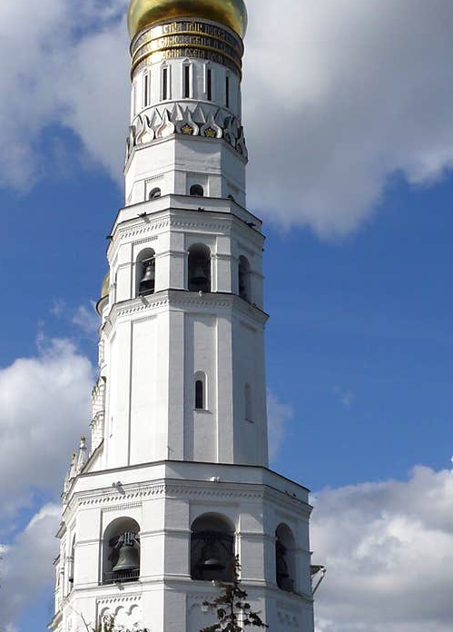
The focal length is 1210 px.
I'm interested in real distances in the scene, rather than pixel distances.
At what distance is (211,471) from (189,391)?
123 inches

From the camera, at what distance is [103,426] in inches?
2015

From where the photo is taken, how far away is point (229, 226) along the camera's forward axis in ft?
143

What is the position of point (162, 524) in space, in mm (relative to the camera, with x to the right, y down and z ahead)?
(-2006, 6578, 37944)

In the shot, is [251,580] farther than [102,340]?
No

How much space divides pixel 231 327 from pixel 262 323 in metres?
1.90

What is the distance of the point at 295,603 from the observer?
40128 millimetres

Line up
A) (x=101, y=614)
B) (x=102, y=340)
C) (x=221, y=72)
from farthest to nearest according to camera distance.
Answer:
1. (x=102, y=340)
2. (x=221, y=72)
3. (x=101, y=614)

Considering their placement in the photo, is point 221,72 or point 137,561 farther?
point 221,72

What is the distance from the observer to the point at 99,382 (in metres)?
58.3

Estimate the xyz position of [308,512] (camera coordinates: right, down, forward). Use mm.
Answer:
(2845, 6837, 41931)

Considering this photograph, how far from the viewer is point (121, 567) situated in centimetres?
3884

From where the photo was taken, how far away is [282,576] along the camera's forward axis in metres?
40.6

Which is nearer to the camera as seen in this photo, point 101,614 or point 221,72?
point 101,614

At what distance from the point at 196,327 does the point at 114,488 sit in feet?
20.9

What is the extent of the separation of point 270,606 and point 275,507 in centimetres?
329

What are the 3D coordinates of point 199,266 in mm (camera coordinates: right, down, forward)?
(-978, -1767, 43465)

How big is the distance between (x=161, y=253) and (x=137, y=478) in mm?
8420

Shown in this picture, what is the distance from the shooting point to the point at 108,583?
3849cm

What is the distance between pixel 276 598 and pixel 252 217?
47.1 ft

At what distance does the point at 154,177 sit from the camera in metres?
44.8

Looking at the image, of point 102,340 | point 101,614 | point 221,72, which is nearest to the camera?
point 101,614

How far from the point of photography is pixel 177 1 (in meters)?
46.4
